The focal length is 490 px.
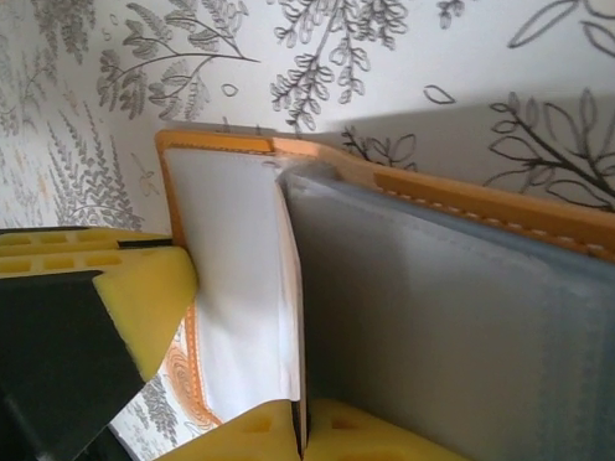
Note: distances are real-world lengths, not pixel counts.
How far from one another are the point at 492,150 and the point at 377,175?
23mm

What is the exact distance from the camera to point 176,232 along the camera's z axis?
0.524 feet

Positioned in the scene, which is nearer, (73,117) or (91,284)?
(91,284)

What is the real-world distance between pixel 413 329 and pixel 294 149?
1.94 inches

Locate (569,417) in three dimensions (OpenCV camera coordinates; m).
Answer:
(0.035, 0.025, 0.064)

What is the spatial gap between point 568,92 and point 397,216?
2.9 cm

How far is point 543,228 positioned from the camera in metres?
0.068

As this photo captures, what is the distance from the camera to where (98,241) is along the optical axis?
0.158 meters

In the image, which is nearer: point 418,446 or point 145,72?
point 418,446

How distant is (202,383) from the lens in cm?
18.4

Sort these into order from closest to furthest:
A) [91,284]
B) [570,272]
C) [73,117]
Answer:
[570,272]
[91,284]
[73,117]

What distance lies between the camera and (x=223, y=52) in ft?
0.392

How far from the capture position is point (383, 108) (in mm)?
87

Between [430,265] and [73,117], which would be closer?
[430,265]

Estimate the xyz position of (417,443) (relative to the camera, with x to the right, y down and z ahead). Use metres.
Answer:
(0.016, 0.032, 0.072)

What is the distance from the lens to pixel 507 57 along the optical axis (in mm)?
68

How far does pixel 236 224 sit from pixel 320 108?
4.2 centimetres

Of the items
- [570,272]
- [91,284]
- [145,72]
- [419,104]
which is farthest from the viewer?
[145,72]

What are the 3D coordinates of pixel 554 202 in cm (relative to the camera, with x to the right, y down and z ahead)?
(3.5, -0.4, 6.9)

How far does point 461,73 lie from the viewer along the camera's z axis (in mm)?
74

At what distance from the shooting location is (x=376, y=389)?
87 millimetres

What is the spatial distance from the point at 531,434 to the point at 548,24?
0.183 ft

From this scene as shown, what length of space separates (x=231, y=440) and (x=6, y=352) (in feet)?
0.236
